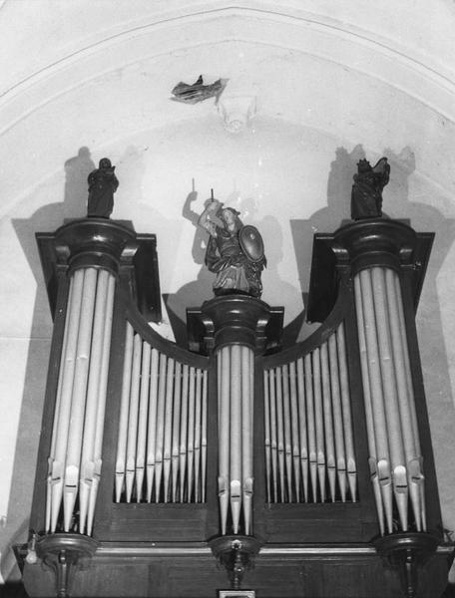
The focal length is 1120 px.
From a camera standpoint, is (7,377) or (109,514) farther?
(7,377)

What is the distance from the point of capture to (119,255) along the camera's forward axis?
9227 mm

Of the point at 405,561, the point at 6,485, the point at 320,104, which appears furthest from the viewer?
the point at 320,104

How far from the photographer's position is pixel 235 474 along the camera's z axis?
7.96 meters

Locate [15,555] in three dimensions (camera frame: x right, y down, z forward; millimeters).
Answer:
(-1523, 1846, 8070)

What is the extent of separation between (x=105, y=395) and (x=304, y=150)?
142 inches

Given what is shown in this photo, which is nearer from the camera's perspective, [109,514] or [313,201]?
[109,514]

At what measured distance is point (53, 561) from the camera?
7.64 metres

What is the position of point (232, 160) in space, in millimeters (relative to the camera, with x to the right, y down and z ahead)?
(52, -1319, 10727)

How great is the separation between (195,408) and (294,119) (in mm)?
3567

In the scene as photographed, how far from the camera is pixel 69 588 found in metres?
7.58

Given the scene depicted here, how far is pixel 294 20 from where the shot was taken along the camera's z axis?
997cm

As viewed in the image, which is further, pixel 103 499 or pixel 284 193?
pixel 284 193

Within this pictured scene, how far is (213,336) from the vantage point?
348 inches

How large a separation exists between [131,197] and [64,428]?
312cm

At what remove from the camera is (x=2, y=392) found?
30.8ft

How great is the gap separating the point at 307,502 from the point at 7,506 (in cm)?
250

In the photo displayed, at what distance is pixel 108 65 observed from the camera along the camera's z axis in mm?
10148

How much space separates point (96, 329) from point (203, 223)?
5.25 ft

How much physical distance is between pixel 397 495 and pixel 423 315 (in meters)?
2.52

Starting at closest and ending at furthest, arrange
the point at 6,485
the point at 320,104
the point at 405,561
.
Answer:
the point at 405,561, the point at 6,485, the point at 320,104

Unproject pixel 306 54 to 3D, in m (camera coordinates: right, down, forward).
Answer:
(0.72, -2.22, 10.20)

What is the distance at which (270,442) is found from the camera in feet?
27.1
